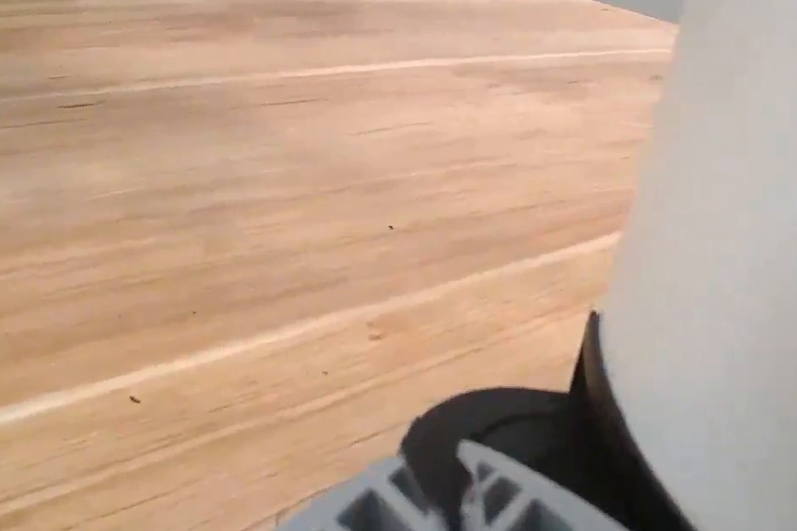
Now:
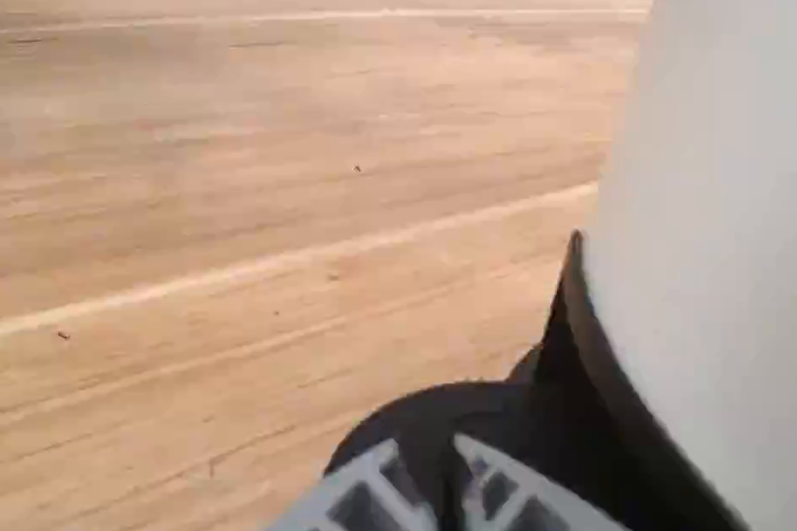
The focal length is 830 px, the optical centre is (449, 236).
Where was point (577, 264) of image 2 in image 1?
[600, 338]
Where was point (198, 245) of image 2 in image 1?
[249, 308]
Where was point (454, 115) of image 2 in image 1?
[478, 169]
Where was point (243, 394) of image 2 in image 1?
[300, 451]
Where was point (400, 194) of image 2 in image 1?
[431, 251]
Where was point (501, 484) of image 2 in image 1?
on the gripper
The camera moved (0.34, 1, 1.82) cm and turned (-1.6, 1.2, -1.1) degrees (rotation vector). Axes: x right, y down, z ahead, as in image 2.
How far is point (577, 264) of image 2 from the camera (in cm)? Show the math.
Same point in image 1: (600, 338)
Lens distortion: small
With the camera's turn undone = (600, 338) rotated by (1.6, -1.2, 1.1) degrees = (580, 317)
Parallax in y = 317 - 264 = 53 px
Pixels from centre = 317 - 236 = 81 px
Depth = (focal length * move down - pixels from centre * move ahead) / parallax = (830 * 1 - 81 * 1.82) / 53 = (830 - 147.42) / 53 = 682.58 / 53 = 12.9 cm
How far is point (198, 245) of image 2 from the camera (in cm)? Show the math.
Same point in image 1: (249, 308)
Lens distortion: small
With the camera's turn undone = (249, 308) rotated by (1.6, -1.2, 1.1) degrees = (230, 281)
Parallax in y = 281 - 245 = 36 px
Pixels from centre = 281 - 236 = 45 px
Depth = (focal length * move down - pixels from centre * move ahead) / parallax = (830 * 1 - 45 * 1.82) / 36 = (830 - 81.9) / 36 = 748.1 / 36 = 20.8 cm
